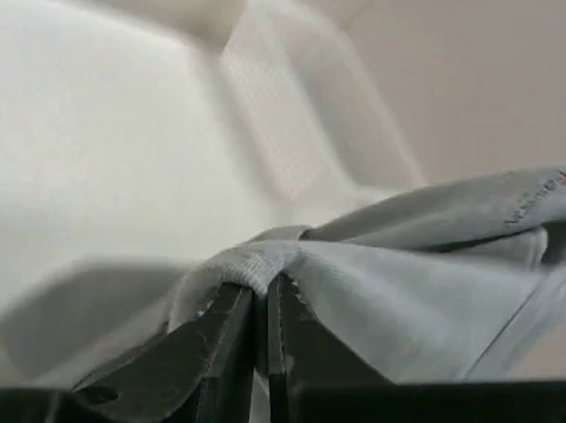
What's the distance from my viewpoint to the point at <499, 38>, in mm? 837 millimeters
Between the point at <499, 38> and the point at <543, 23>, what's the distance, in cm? 6.1 centimeters
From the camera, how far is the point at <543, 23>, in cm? 79.9 centimeters
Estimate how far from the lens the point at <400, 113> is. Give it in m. 0.936 meters
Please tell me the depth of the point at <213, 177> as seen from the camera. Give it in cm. 70.4 centimeters
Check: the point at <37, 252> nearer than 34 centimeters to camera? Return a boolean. false
